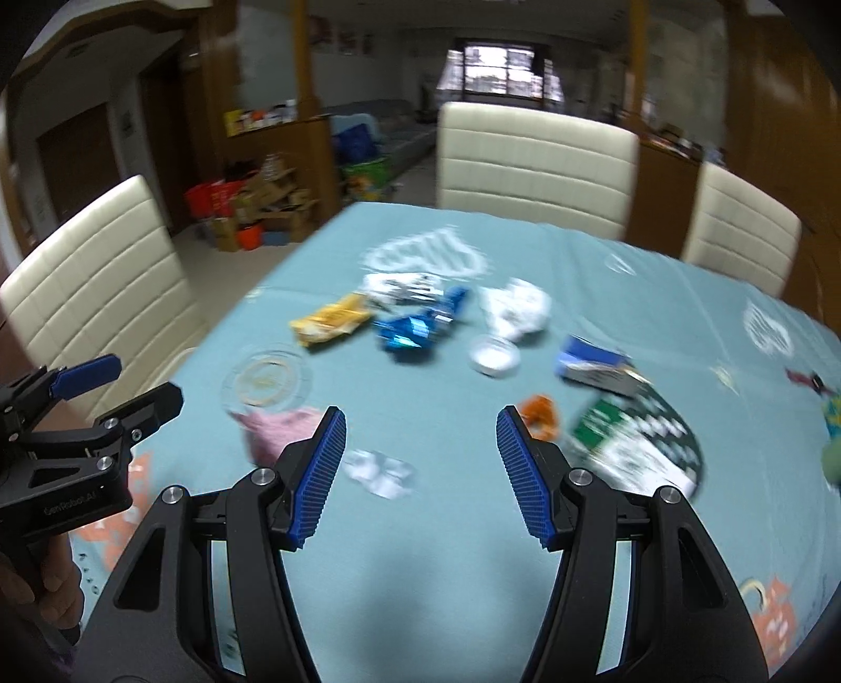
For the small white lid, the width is 0.045 m.
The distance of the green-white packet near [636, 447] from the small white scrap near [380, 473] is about 0.184 m.
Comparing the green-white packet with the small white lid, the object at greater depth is the small white lid.
